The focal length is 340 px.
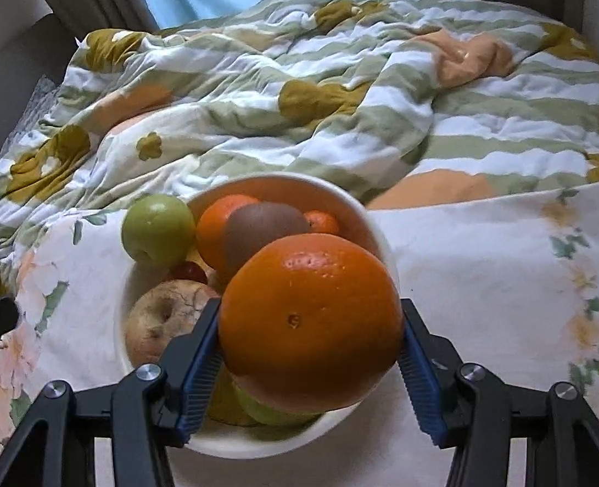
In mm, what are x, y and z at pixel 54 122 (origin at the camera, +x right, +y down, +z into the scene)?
(-791, -372, 821)

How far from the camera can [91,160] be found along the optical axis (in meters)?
0.778

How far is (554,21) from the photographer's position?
0.630m

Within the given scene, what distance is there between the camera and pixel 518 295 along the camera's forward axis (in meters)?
0.191

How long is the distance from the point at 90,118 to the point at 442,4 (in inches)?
42.45

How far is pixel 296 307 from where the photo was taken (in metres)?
0.088

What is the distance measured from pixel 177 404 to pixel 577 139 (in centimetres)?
66.9

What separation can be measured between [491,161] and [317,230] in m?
0.364

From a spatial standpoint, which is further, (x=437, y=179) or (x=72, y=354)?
(x=437, y=179)

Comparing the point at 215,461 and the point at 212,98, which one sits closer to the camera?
the point at 215,461

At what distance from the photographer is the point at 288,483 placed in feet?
0.557

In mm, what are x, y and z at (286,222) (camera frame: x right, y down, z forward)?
(-7, -11, 186)

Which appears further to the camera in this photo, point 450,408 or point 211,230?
point 211,230

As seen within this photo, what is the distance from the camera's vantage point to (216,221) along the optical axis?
0.222m

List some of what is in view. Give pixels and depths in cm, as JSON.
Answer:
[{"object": "bowl", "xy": [379, 242], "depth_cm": 20.1}]

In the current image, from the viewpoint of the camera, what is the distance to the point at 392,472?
0.160m

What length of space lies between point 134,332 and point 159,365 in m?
0.113

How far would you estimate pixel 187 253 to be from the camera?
22.7cm
